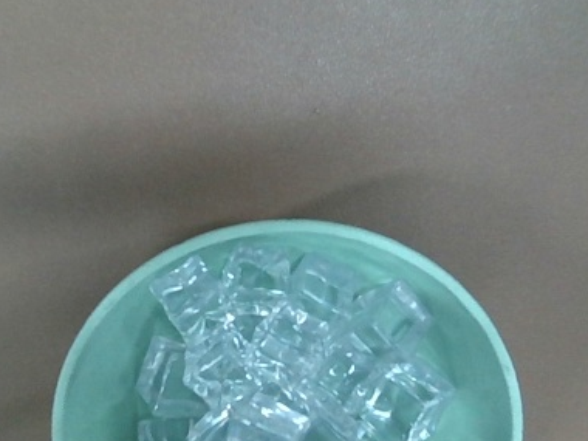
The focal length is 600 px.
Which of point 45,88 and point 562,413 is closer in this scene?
point 45,88

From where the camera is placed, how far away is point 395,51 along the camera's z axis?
0.198 m

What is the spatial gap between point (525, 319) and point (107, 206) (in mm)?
156

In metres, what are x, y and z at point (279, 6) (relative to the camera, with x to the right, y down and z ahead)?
(-0.005, -0.067, 0.195)

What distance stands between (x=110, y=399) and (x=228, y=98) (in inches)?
4.07

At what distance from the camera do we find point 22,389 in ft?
0.720

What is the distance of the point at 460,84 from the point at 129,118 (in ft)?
0.360

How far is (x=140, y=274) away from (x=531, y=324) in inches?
5.72

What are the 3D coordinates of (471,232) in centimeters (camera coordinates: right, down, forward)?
(6.2, 0.5, 21.1)

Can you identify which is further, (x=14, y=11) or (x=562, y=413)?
(x=562, y=413)

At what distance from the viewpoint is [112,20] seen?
19.5 cm

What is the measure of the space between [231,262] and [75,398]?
0.194 feet

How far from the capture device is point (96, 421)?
7.06 inches

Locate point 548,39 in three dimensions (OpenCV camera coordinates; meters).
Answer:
(0.083, -0.059, 0.199)

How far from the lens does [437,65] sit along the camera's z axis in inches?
7.85

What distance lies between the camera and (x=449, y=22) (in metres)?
0.197

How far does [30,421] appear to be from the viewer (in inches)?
8.72

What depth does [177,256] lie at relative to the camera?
15.8 centimetres

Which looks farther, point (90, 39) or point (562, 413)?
point (562, 413)

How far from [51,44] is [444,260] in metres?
0.150

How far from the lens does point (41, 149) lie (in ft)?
0.662
